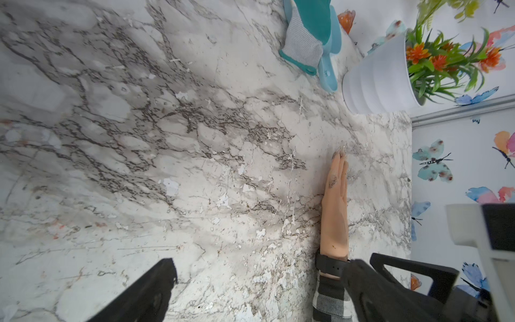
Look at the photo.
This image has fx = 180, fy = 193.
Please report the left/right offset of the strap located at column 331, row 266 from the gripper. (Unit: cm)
Just about 10.5 cm right.
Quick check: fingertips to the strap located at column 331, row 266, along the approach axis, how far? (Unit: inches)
Around 4.3 in to go.
